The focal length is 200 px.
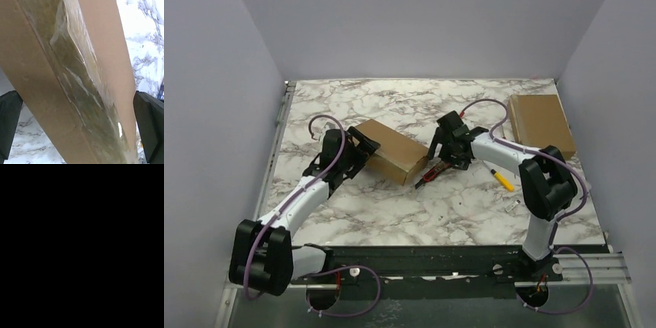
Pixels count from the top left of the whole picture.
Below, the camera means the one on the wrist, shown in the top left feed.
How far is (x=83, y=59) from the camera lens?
11.8 centimetres

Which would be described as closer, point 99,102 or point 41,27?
point 41,27

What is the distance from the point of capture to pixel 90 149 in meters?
0.163

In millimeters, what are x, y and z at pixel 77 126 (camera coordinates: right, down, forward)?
(-3, 32, 149)

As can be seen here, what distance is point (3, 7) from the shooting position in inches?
4.09

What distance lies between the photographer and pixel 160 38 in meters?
0.519

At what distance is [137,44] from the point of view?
0.437m

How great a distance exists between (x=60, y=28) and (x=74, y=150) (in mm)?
105

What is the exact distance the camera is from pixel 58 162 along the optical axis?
33.1cm

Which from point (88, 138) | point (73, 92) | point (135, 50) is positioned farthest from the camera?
point (135, 50)

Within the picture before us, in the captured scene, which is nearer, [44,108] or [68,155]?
[44,108]

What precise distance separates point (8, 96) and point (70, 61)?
48 mm

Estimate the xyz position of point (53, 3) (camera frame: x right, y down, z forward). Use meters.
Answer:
(-0.015, -0.040, 0.101)

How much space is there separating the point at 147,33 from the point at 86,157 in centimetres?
37.3

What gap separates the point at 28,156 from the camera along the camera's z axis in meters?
0.281

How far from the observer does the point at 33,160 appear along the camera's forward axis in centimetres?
29.1
